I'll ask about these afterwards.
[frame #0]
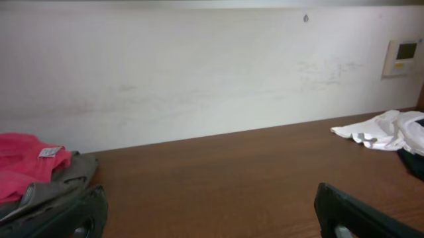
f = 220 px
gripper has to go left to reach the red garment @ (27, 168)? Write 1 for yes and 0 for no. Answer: 1
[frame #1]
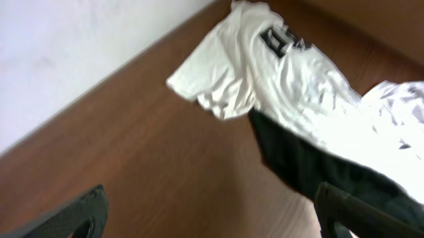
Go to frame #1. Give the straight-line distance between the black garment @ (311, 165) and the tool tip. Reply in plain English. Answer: Distance from the fingertips to the black garment @ (311, 165): 32.8 cm.
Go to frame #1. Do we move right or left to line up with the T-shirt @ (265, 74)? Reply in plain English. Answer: Compared with the jaws, the T-shirt @ (265, 74) is off to the right.
